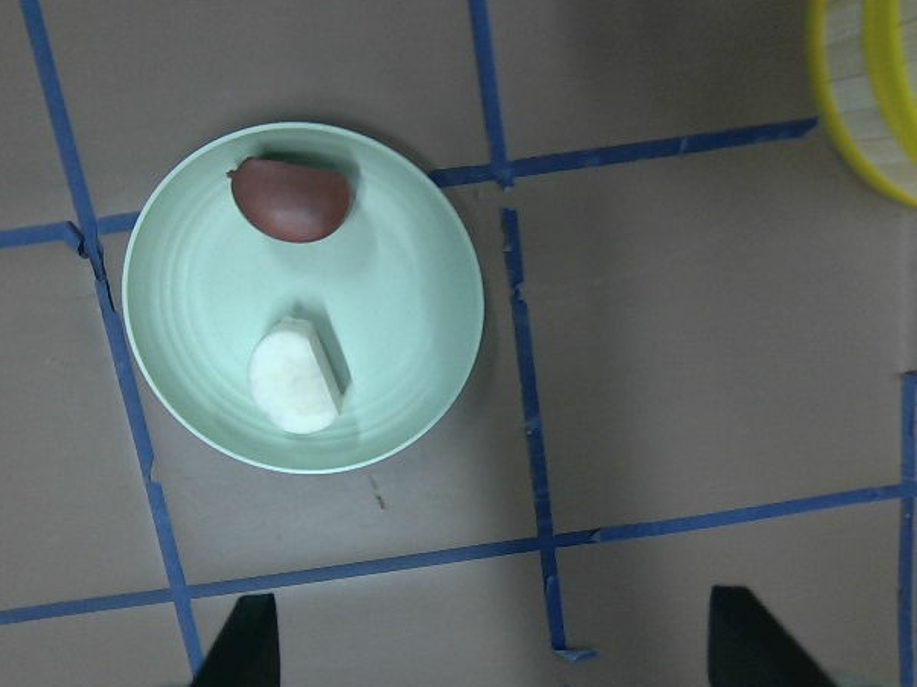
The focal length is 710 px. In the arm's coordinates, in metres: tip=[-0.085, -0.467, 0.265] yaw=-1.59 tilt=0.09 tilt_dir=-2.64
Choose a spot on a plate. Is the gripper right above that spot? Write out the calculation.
Plate: at (390, 293)
Going straight down, the gripper lands at: (438, 373)
Error right in the image ≈ -0.027 m
Error up in the image ≈ 0.046 m
Image right, in the arm's axes = (cos(yaw), sin(yaw)) = (cos(-1.59), sin(-1.59)) = (-0.019, -1.000)
Image up, in the arm's axes = (-sin(yaw), cos(yaw)) = (1.000, -0.019)
Move = error right · image right + error up · image up = -0.027 · (-0.019, -1.000) + 0.046 · (1.000, -0.019) = (0.047, 0.026) m
Goal = tip + move = (-0.085, -0.467) + (0.047, 0.026) = (-0.038, -0.441) m
Length of the move = √(0.047² + 0.026²) = 0.054 m
Lined up (within 0.02 m)? 0.054 ≥ 0.02, so no
